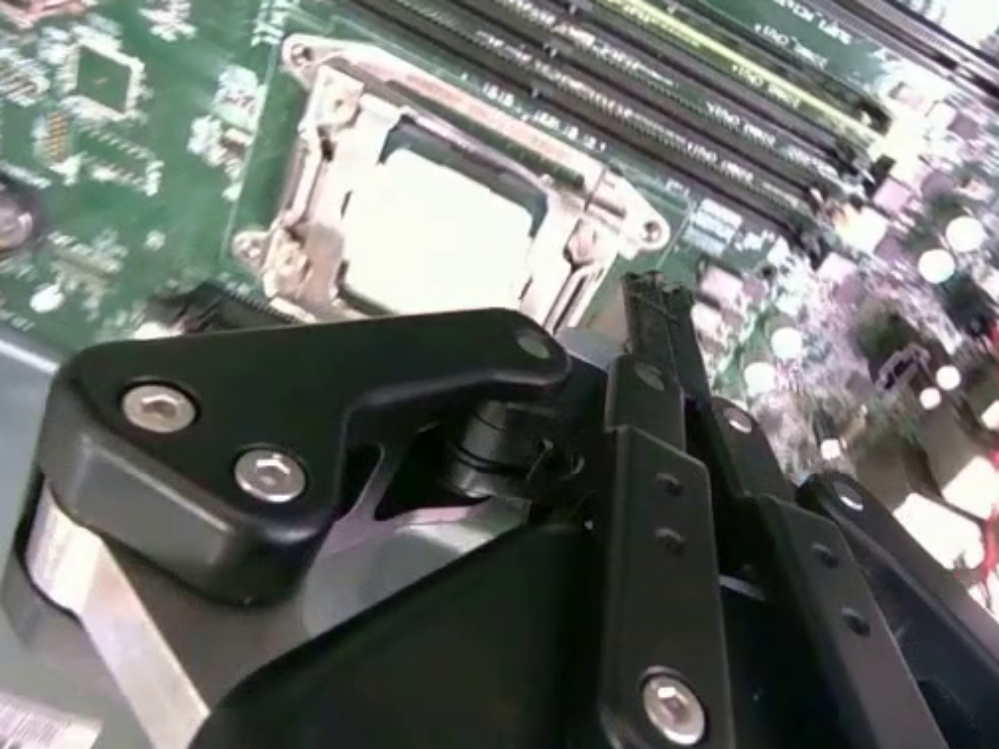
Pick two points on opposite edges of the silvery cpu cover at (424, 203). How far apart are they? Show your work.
Actual size: about 8.9 cm
Edge pixels: (292, 170), (634, 255)
Apparent size = sqrt((634 - 292)^2 + (255 - 170)^2) = 352 px
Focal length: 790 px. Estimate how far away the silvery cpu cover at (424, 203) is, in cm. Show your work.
Depth = focal length * actual size / apparent size = 790 * 8.9 / 352 = 20.0 cm
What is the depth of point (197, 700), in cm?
6.3
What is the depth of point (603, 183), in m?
0.193
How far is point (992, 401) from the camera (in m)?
0.203
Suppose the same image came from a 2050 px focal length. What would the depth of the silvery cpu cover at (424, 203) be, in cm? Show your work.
Depth = focal length * actual size / apparent size = 2050 * 8.9 / 352 = 51.8 cm
